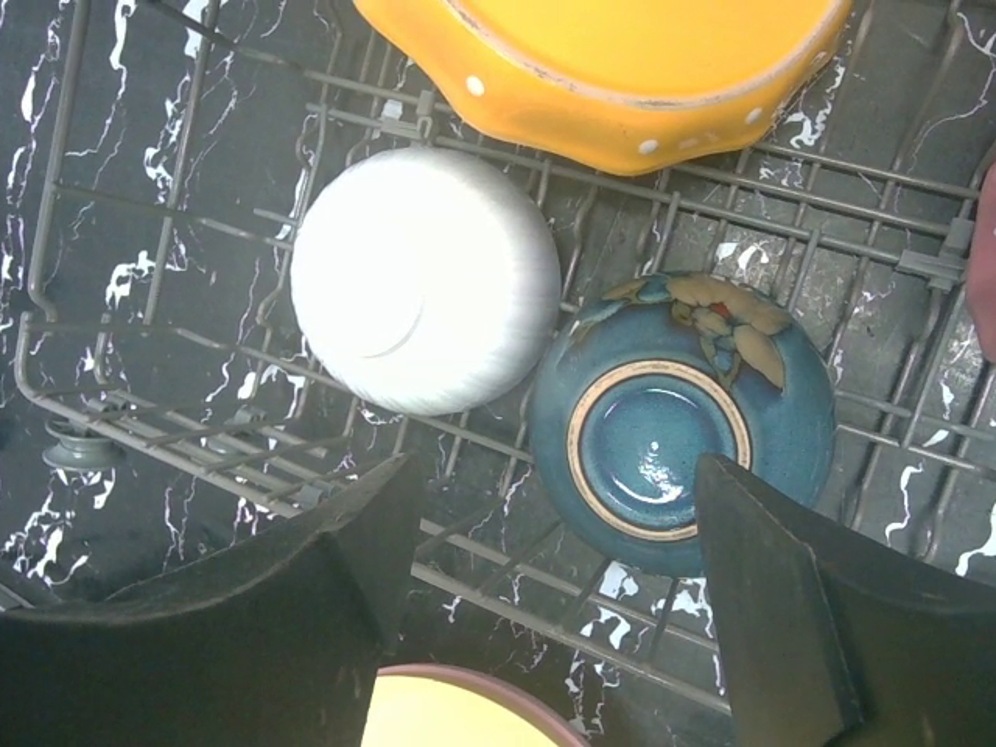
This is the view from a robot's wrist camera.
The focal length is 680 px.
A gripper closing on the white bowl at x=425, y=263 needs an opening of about 0.105 m.
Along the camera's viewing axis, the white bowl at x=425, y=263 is 0.245 m out.
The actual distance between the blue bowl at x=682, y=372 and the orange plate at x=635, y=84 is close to 0.088 m.
